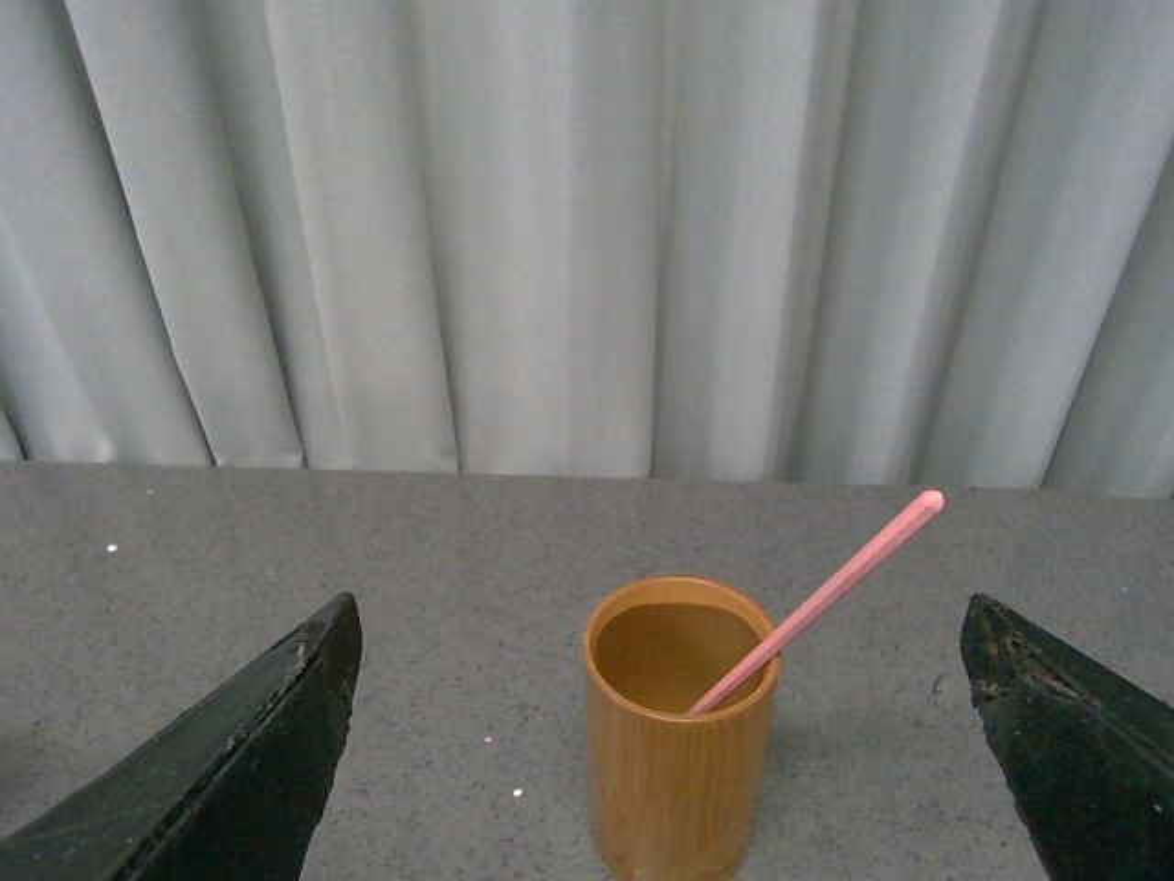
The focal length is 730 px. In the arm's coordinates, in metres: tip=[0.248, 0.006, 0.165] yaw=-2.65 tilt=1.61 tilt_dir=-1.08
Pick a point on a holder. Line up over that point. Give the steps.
Holder: pixel (674, 791)
Where the gripper would land: below the picture
Offset right in the picture ≈ 0.020 m
Offset up in the picture ≈ 0.118 m
Picture right, in the arm's axes = (cos(yaw), sin(yaw)) = (cos(-2.65), sin(-2.65)) = (-0.882, -0.472)
Picture up, in the arm's axes = (-sin(yaw), cos(yaw)) = (0.472, -0.882)
Move = offset right × picture right + offset up × picture up = 0.020 × (-0.882, -0.472) + 0.118 × (0.472, -0.882) = (0.038, -0.114) m
Target = tip + move = (0.248, 0.006) + (0.038, -0.114) = (0.286, -0.108) m
Length of the move = √(0.038² + (-0.114)²) = 0.120 m
Lined up already (within 0.02 m)? 0.120 ≥ 0.02, so no
